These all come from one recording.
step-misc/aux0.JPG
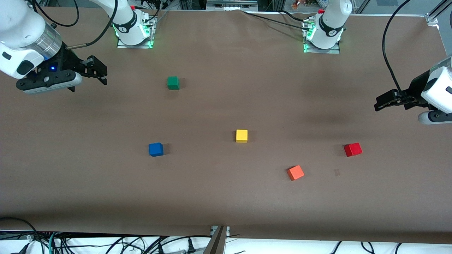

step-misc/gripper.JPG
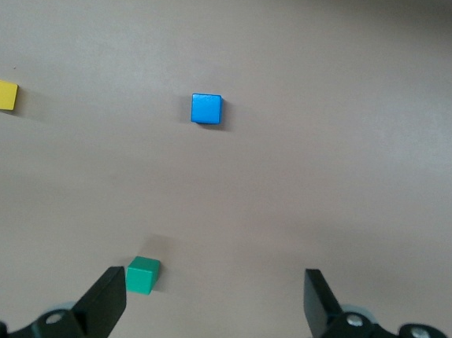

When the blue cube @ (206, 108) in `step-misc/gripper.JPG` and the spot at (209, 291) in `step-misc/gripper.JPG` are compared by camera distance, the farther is the spot at (209, 291) in `step-misc/gripper.JPG`.
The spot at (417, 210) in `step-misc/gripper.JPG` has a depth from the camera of 22.9 inches.
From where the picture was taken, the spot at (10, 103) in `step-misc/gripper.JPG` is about 22.9 inches away.
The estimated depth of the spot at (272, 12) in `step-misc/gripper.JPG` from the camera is 21.5 inches.
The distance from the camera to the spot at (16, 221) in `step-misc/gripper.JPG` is 24.6 inches.
